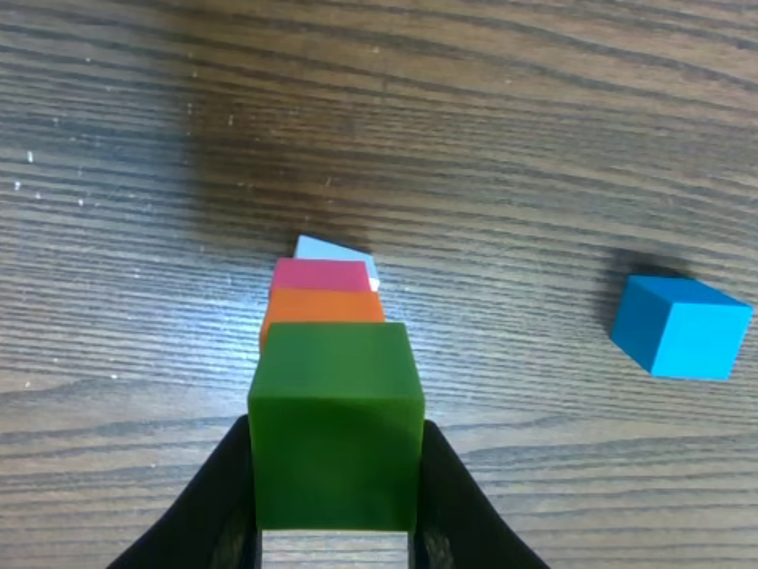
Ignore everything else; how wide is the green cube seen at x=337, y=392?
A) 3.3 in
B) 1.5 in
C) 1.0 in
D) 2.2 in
C) 1.0 in
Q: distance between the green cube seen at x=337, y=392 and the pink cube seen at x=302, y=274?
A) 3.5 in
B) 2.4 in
B) 2.4 in
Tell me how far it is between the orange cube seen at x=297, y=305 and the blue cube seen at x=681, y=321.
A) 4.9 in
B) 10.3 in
A) 4.9 in
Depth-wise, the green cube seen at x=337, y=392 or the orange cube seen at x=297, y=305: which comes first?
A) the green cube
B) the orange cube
A) the green cube
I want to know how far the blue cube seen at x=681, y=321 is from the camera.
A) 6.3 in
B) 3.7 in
A) 6.3 in
